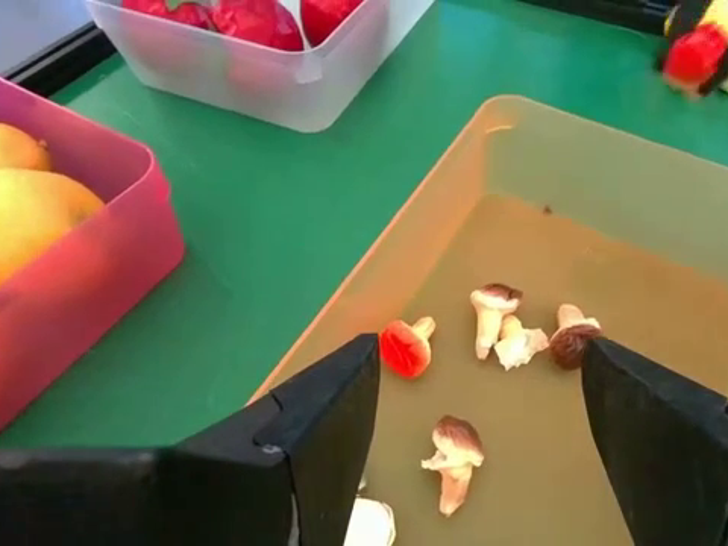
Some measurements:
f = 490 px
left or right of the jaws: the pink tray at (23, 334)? left
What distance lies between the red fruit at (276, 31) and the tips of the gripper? 31.7 centimetres
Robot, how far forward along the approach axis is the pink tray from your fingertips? 9.6 centimetres
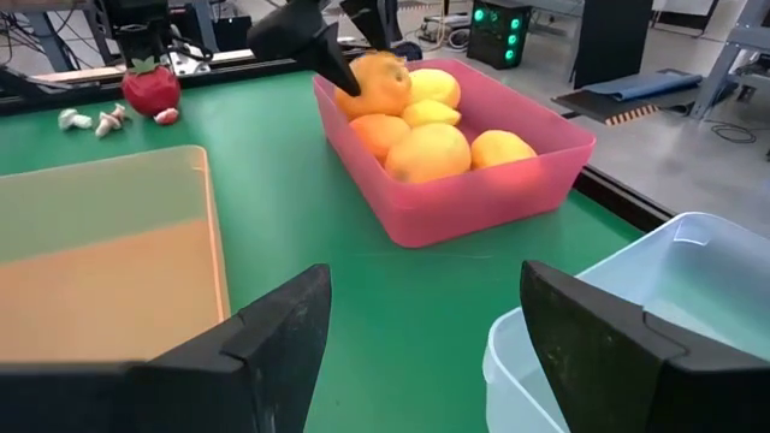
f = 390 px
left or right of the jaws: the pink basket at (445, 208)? right
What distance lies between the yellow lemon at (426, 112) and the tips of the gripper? 32.9 centimetres
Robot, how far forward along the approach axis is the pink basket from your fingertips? 17.9 centimetres
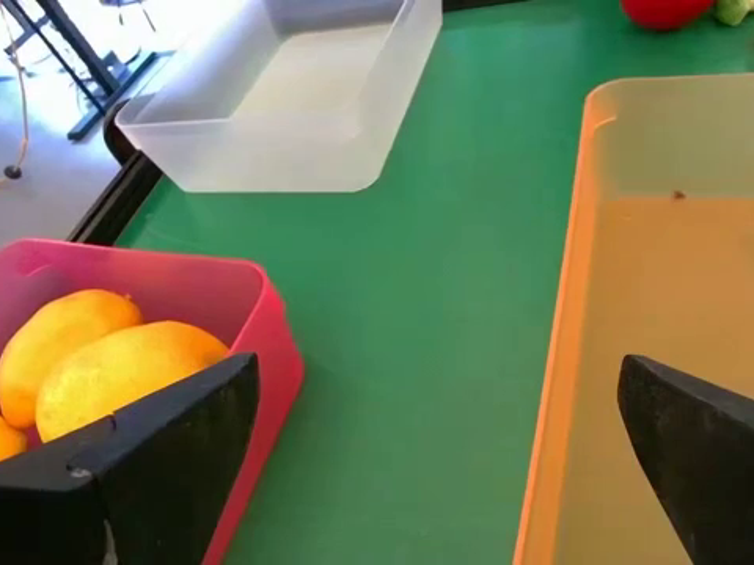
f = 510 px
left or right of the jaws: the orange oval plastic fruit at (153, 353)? left
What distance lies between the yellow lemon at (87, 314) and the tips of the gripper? 22.8 centimetres
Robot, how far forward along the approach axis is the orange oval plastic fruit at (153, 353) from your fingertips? 9.8 centimetres
